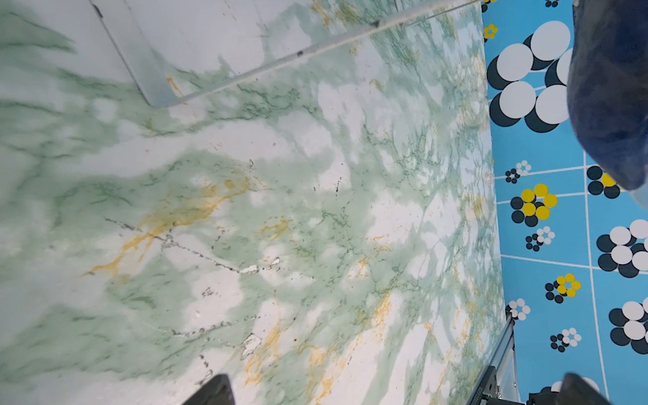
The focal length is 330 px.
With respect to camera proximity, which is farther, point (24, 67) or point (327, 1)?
point (327, 1)

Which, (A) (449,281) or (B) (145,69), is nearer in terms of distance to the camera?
(B) (145,69)

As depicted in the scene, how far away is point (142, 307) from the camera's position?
15.0 cm

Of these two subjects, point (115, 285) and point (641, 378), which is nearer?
point (115, 285)

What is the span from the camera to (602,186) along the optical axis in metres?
0.577

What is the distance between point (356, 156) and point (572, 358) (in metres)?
0.707

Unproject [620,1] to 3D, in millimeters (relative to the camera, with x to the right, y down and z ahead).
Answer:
(80, -51, 75)

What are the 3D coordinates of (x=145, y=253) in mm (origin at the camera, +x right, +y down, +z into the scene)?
(-69, 19, 152)

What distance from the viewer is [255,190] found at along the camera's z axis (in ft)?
0.633

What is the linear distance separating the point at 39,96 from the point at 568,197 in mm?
779

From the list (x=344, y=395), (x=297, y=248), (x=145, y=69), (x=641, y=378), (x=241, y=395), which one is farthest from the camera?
(x=641, y=378)

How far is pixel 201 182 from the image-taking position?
0.171m

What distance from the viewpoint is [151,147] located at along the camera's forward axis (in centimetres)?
15.6

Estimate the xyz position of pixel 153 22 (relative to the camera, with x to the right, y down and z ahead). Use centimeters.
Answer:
(-7.0, -7.2, 16.0)

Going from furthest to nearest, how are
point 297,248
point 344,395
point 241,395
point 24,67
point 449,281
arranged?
point 449,281, point 344,395, point 297,248, point 241,395, point 24,67

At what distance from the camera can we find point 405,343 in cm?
31.0

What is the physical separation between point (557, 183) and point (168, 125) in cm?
73.5

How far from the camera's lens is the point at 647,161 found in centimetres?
8.0

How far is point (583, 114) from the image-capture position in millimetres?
93

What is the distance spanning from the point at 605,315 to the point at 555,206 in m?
0.229

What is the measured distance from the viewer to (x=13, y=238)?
125mm

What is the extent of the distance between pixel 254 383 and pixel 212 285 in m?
0.056

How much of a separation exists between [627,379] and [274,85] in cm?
82.8
